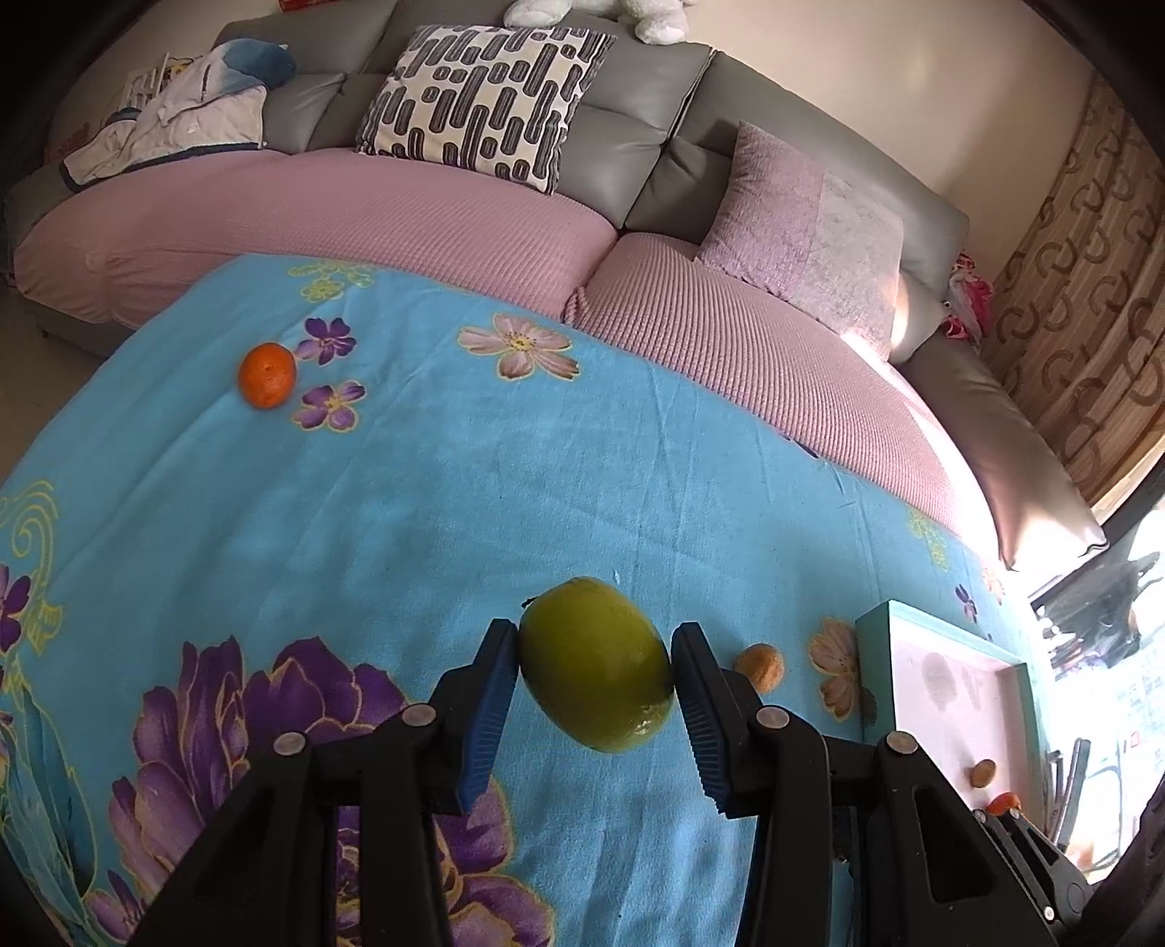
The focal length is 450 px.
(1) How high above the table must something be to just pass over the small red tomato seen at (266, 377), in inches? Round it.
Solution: Its top is 1 in up.
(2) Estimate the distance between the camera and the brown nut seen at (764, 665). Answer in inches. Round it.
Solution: Somewhere near 8 in.
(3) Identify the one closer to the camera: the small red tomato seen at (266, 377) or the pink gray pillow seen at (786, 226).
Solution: That would be the small red tomato.
